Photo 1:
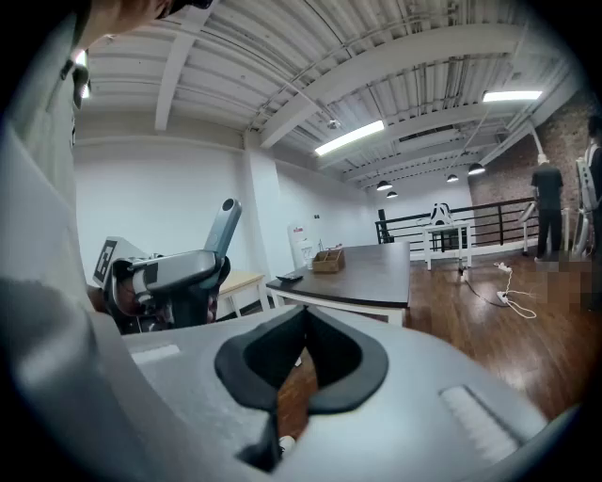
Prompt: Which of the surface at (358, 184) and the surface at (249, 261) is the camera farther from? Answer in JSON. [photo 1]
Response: {"answer": "surface at (358, 184)"}

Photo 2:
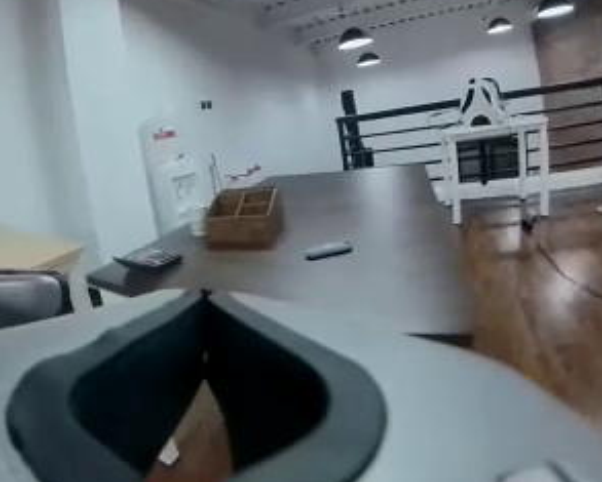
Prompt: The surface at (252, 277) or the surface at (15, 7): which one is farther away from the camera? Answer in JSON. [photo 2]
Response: {"answer": "surface at (15, 7)"}

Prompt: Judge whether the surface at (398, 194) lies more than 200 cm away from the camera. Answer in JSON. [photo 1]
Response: {"answer": true}

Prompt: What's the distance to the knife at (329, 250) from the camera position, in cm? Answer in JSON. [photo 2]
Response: {"answer_cm": 69}

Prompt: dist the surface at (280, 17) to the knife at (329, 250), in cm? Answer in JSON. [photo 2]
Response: {"answer_cm": 465}

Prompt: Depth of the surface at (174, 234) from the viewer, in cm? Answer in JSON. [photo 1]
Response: {"answer_cm": 134}

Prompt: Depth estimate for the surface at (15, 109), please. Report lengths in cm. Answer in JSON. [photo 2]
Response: {"answer_cm": 115}

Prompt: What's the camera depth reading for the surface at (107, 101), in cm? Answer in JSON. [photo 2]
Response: {"answer_cm": 154}

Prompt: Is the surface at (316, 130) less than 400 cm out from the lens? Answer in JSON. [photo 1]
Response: {"answer": true}

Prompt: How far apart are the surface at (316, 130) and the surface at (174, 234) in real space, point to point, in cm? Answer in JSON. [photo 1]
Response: {"answer_cm": 284}

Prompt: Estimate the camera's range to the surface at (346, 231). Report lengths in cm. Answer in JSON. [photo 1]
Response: {"answer_cm": 443}

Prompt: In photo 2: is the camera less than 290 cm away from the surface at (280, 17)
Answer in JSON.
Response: {"answer": false}

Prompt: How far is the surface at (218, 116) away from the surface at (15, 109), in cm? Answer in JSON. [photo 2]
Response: {"answer_cm": 215}

